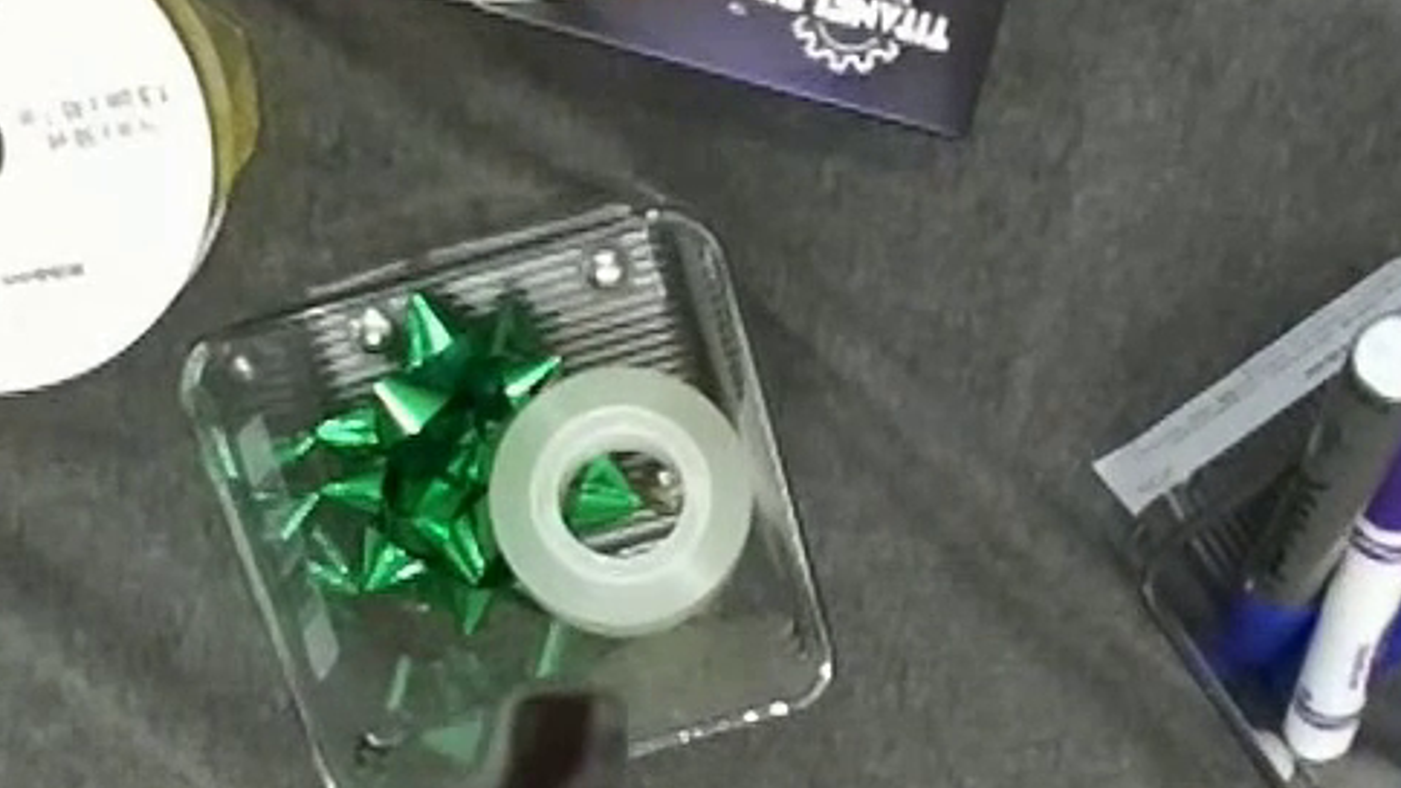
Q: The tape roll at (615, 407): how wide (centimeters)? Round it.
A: 5 centimeters
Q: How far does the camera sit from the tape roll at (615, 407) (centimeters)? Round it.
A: 43 centimeters
